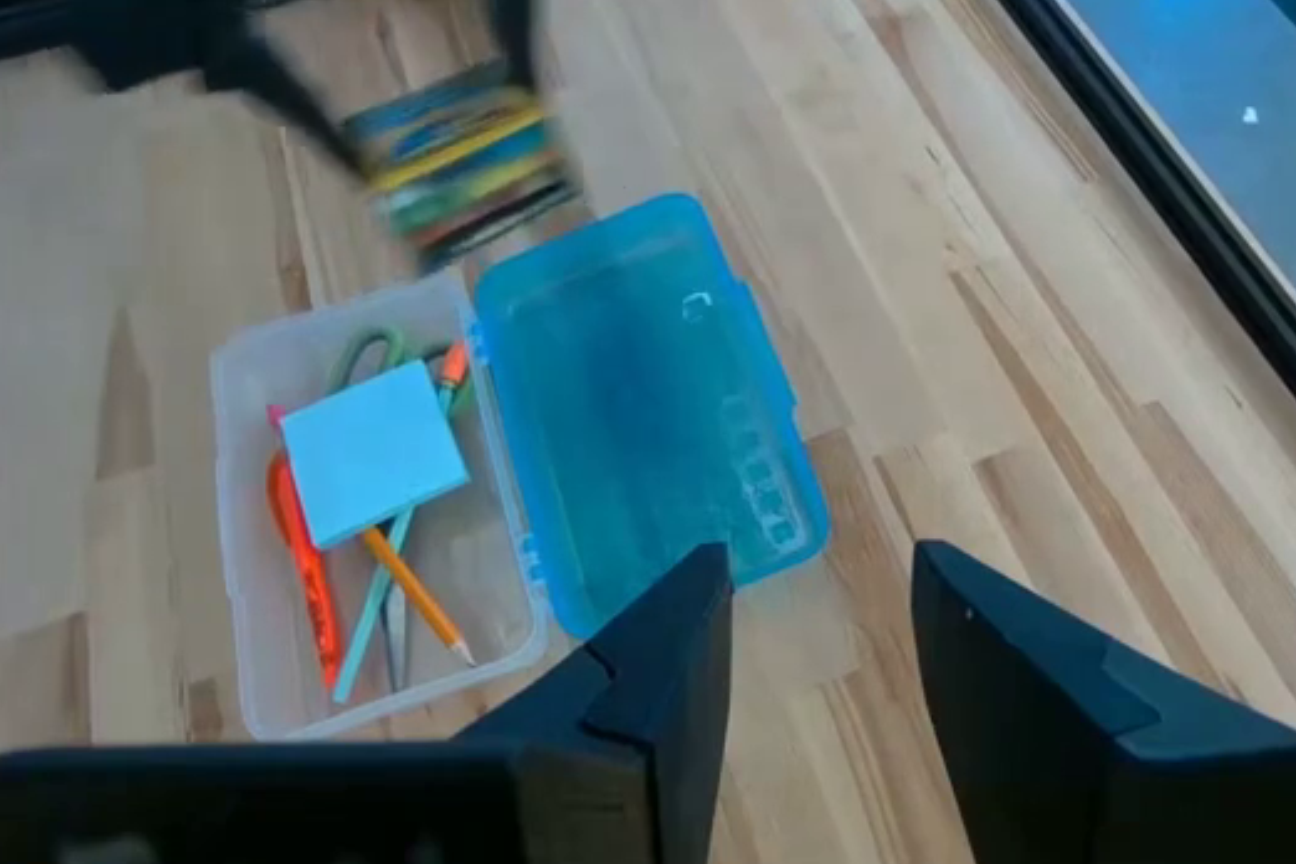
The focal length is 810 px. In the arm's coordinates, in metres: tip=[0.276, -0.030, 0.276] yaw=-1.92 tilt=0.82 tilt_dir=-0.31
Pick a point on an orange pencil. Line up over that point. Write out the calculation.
Orange pencil: at (415, 592)
Going straight down, the gripper lands at: (803, 759)
Offset right in the picture: about -0.187 m
Offset up in the picture: about 0.072 m
Picture right, in the arm's axes = (cos(yaw), sin(yaw)) = (cos(-1.92), sin(-1.92)) = (-0.342, -0.940)
Picture up, in the arm's axes = (-sin(yaw), cos(yaw)) = (0.940, -0.342)
Move = offset right * picture right + offset up * picture up = -0.187 * (-0.342, -0.940) + 0.072 * (0.940, -0.342) = (0.132, 0.151) m
New position = tip + move = (0.276, -0.030) + (0.132, 0.151) = (0.408, 0.121) m
Length of the move = sqrt(0.132^2 + 0.151^2) = 0.201 m
Lined up before the move (within 0.02 m)? 0.201 >= 0.02, so no
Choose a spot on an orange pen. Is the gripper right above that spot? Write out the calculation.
Orange pen: at (299, 547)
Going straight down, the gripper lands at: (803, 759)
Offset right in the picture: about -0.254 m
Offset up in the picture: about 0.097 m
Picture right, in the arm's axes = (cos(yaw), sin(yaw)) = (cos(-1.92), sin(-1.92)) = (-0.342, -0.940)
Picture up, in the arm's axes = (-sin(yaw), cos(yaw)) = (0.940, -0.342)
Move = offset right * picture right + offset up * picture up = -0.254 * (-0.342, -0.940) + 0.097 * (0.940, -0.342) = (0.178, 0.206) m
New position = tip + move = (0.276, -0.030) + (0.178, 0.206) = (0.454, 0.176) m
Length of the move = sqrt(0.178^2 + 0.206^2) = 0.272 m
Lined up (within 0.02 m)? 0.272 >= 0.02, so no
